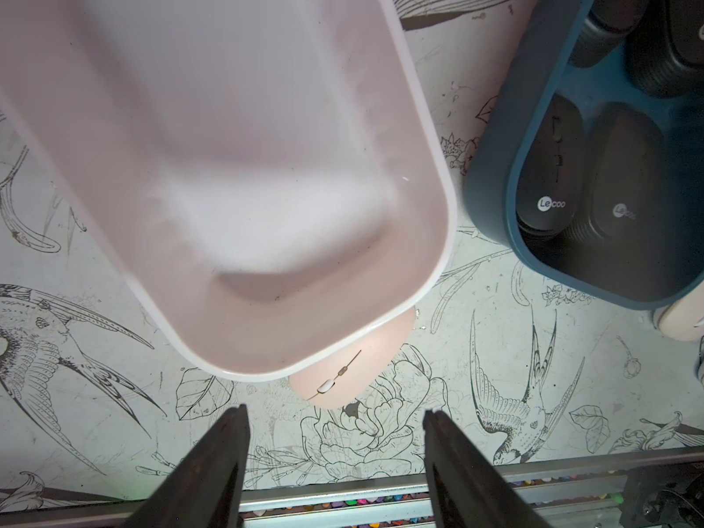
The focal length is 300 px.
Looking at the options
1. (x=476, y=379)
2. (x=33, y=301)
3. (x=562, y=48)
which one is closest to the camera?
(x=562, y=48)

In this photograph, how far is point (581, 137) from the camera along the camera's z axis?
0.21 metres

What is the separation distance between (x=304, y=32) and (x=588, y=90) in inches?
8.10

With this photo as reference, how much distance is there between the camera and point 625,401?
314 millimetres

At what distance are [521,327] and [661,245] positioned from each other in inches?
4.24

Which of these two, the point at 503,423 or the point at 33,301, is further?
the point at 503,423

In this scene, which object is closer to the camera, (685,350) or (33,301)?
(33,301)

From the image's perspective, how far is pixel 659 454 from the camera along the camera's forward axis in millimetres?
343

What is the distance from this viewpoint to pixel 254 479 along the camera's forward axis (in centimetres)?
25.6

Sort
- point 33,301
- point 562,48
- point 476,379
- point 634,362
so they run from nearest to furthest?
point 562,48
point 33,301
point 476,379
point 634,362

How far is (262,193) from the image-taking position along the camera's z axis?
198 millimetres

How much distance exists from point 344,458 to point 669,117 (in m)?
0.37

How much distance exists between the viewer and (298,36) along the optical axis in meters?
0.18

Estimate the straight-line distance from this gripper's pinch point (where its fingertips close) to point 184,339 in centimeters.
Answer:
10.2

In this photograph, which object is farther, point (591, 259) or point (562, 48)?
point (591, 259)

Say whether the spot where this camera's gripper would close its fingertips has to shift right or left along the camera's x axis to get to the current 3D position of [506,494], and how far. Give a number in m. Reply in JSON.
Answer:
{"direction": "right", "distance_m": 0.036}

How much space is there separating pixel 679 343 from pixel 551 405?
0.14m

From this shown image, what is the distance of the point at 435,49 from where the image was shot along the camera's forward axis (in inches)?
7.76

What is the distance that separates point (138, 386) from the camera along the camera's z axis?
21.6 centimetres

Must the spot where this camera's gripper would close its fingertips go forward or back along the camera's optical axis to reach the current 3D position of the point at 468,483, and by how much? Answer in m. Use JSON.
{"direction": "back", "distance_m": 0.031}

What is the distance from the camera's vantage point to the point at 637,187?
0.712 ft

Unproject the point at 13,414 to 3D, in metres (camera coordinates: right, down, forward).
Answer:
(-0.245, 0.102, 0.204)

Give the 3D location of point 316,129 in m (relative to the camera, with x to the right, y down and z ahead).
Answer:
(-0.024, -0.084, 0.194)

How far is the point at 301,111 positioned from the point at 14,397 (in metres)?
0.28

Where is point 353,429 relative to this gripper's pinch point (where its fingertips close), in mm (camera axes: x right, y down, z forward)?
(5, 86, 166)

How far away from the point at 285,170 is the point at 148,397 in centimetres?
19.1

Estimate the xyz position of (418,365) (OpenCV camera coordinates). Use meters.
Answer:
(0.056, 0.081, 0.258)
